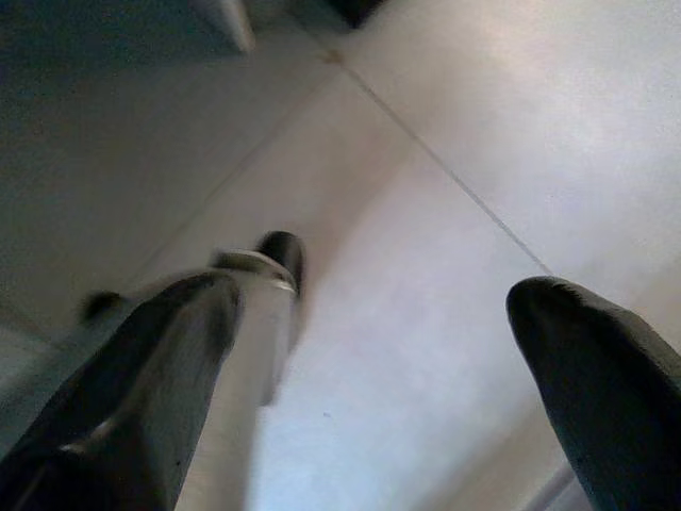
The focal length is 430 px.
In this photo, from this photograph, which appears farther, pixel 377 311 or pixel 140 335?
pixel 377 311

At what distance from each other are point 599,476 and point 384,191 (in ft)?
1.887

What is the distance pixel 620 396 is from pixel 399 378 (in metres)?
0.621

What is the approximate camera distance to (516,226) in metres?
0.643

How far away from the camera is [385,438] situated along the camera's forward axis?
669 mm

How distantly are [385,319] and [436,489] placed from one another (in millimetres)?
289

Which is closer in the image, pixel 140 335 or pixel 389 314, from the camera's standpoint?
pixel 140 335

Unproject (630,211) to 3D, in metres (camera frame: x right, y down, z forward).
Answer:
(0.448, -0.062, 0.660)

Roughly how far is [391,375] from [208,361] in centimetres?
60.4

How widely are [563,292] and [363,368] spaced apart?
0.597 metres

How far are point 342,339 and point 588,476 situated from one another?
58.6 cm

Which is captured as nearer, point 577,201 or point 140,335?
point 140,335

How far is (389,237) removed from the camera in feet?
2.131

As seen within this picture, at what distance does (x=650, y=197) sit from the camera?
66.1cm

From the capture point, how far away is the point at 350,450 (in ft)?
2.185

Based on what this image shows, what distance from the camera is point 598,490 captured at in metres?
0.073

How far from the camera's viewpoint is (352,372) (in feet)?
2.153

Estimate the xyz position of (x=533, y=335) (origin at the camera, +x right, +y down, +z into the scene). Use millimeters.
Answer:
(42, 18, 93)

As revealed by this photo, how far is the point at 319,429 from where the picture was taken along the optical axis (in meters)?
0.660

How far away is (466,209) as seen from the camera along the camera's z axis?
0.640 m

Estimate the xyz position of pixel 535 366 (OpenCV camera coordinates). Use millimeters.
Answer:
(42, 25, 93)
